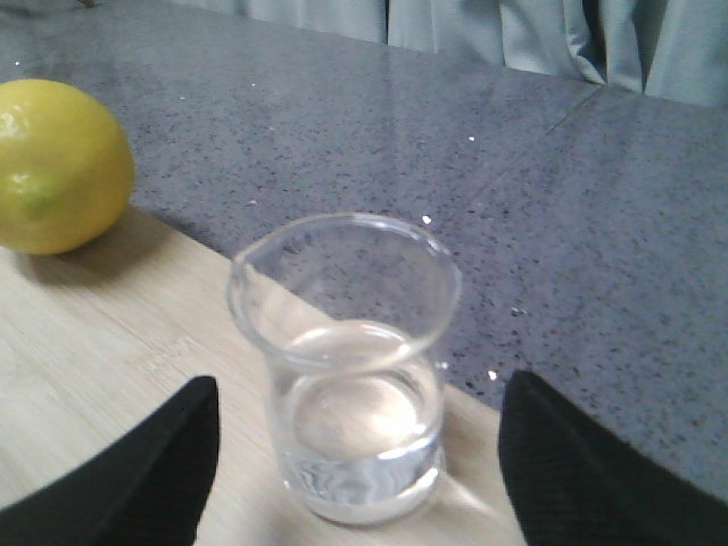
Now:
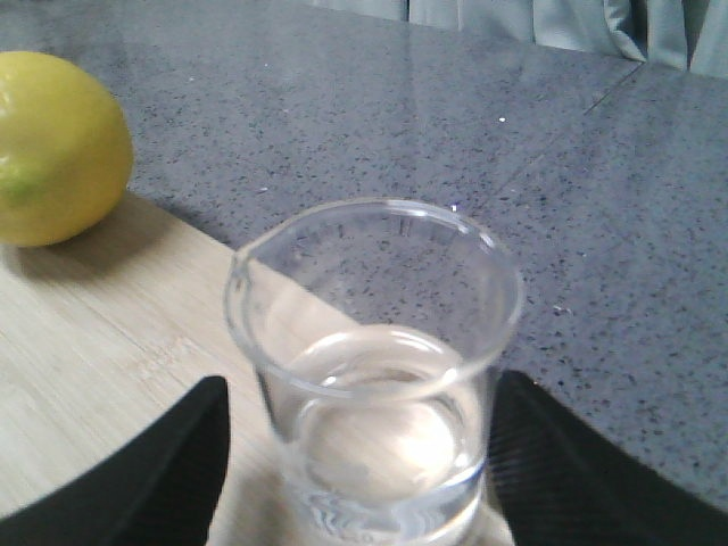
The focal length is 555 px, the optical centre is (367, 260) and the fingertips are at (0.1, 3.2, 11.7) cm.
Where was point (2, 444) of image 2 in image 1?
[30, 428]
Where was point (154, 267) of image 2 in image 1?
[155, 273]
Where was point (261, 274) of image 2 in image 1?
[254, 276]
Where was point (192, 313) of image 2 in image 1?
[191, 314]
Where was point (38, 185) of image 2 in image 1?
[54, 200]
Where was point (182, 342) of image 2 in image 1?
[183, 339]
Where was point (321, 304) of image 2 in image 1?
[305, 305]
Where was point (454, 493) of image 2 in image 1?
[415, 458]
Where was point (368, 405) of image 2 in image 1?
[344, 377]
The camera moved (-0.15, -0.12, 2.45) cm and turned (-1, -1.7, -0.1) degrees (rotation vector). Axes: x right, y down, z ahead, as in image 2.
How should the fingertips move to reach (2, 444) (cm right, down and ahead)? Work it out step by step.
In image 1: (30, 428)
Lens distortion: small
With the camera's turn undone = (30, 428) rotated by (1, 1.7, 0.1) degrees = (53, 414)
Parallax in x = 53 − 2 = 51 px
Pixels from centre = 53 − 367 = -314 px
Depth = (focal length × move right − pixels from centre × move ahead) / parallax = (555 × (-0.15) − (-314) × 2.45) / 51 = (-83.25 − (-769.3)) / 51 = 686.05 / 51 = 13.5 cm
Right of the camera = (x − centre x) × depth / focal length = (2 − 367) × 13.5 / 555 = -8.9 cm
Down from the camera = (y − centre y) × depth / focal length = (444 − 260) × 13.5 / 555 = 4.5 cm
From the fingertips = (right, down, depth) − fingertips = (-8.9, 4.5, 13.5) − (0.1, 3.2, 11.7) = (-9.0, 1.3, 1.8) cm
Between the fingers? no
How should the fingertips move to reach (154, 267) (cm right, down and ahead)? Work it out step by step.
In image 1: (155, 273)
Lens distortion: small
With the camera's turn undone = (155, 273) rotated by (1, 1.7, 0.1) degrees = (174, 263)
Parallax in x = 174 − 154 = 20 px
Pixels from centre = 174 − 367 = -193 px
Depth = (focal length × move right − pixels from centre × move ahead) / parallax = (555 × (-0.15) − (-193) × 2.45) / 20 = (-83.25 − (-472.85)) / 20 = 389.6 / 20 = 19.5 cm
Right of the camera = (x − centre x) × depth / focal length = (154 − 367) × 19.5 / 555 = -7.5 cm
Down from the camera = (y − centre y) × depth / focal length = (267 − 260) × 19.5 / 555 = 0.2 cm
From the fingertips = (right, down, depth) − fingertips = (-7.5, 0.2, 19.5) − (0.1, 3.2, 11.7) = (-7.6, -3.0, 7.8) cm
Between the fingers? no
